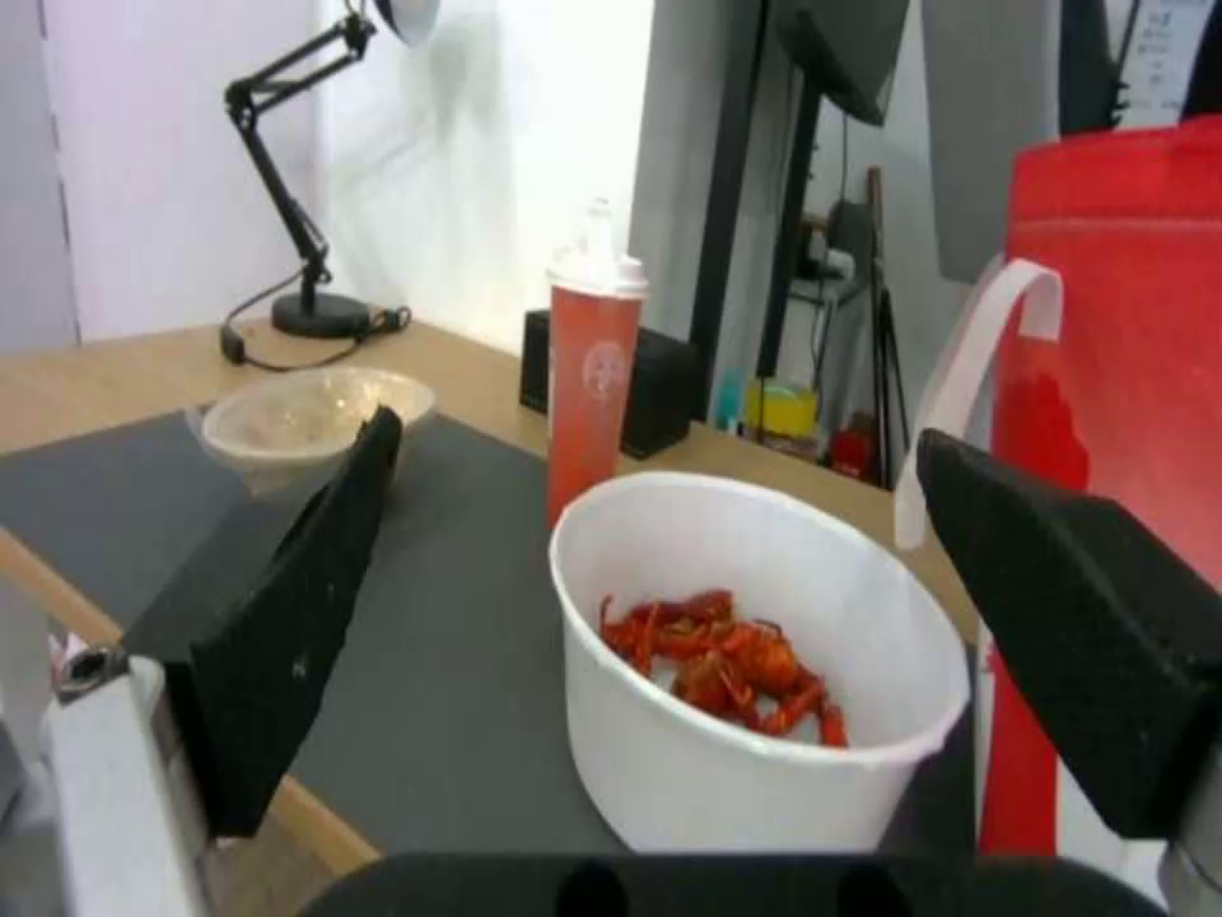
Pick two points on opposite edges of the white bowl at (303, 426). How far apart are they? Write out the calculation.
Real span ≈ 19.3 cm
Opposite edges: (203, 446), (434, 400)
Span in pixels = sqrt((434 - 203)^2 + (446 - 400)^2) = 236 px
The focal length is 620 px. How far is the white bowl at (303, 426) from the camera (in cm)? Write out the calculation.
Distance = focal length * real span / span in pixels = 620 * 19.3 / 236 = 50.7 cm
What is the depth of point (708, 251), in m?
0.98
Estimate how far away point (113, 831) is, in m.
0.05
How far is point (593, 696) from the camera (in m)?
0.31
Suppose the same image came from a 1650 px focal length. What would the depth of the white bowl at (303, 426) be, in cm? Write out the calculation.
Distance = focal length * real span / span in pixels = 1650 * 19.3 / 236 = 134.9 cm
